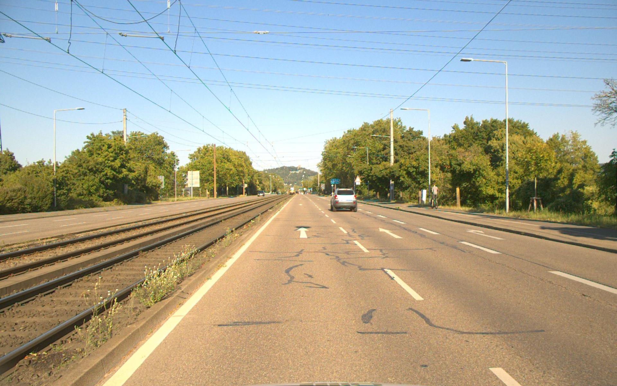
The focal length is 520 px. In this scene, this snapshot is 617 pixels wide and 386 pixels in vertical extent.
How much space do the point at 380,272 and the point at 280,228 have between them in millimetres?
11220

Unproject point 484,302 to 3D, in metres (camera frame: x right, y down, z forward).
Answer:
(2.38, 1.49, 7.22)

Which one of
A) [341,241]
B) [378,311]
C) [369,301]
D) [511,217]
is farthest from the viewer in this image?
[511,217]

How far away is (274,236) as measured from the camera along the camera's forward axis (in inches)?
670

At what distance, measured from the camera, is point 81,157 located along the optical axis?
186 feet

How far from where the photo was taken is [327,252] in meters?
12.9

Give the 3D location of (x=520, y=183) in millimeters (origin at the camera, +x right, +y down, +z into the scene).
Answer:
(14106, -432, 35425)

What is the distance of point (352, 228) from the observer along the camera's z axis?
66.7ft

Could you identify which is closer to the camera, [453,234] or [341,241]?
[341,241]

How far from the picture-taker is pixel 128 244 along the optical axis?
14542mm

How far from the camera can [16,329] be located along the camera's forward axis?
6.29 m

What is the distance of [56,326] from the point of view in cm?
636

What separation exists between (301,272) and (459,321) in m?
4.07

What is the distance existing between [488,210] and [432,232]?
14.5 metres

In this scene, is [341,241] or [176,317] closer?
[176,317]

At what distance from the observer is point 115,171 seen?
57778mm

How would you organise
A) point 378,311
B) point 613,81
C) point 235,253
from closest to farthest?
point 378,311 → point 235,253 → point 613,81

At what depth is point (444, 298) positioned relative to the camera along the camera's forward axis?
746 centimetres

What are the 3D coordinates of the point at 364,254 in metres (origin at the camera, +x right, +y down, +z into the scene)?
(1.23, 1.48, 12.46)

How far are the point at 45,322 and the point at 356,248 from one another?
8.36 meters

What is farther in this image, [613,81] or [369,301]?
[613,81]

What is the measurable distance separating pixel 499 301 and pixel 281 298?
3036 millimetres

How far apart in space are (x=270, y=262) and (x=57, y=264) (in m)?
4.34
